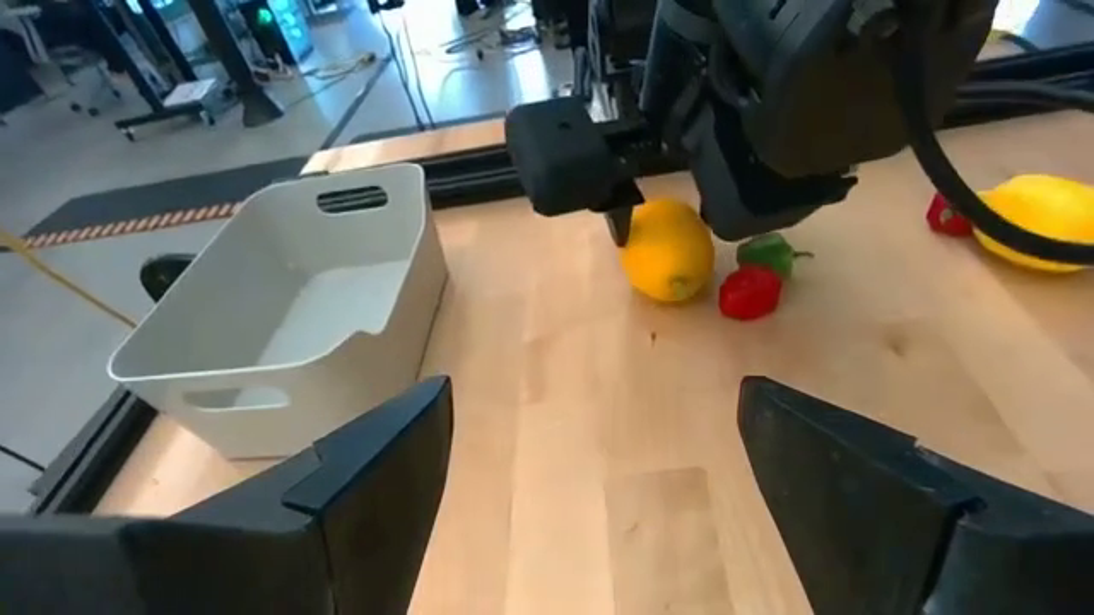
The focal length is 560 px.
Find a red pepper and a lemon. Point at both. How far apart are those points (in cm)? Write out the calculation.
Red pepper: pixel (749, 291), depth ≈ 32.6 cm
Lemon: pixel (667, 255), depth ≈ 33.0 cm
Difference across the image ≈ 5.2 cm
Depth difference = 33.0 − 32.6 = 0.4 cm
Straight-line distance = √(difference across the image² + depth difference²) = √(5.2² + 0.4²) = 5.2 cm
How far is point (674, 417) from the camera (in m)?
0.29
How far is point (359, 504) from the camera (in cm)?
6.6
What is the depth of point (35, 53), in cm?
433.0
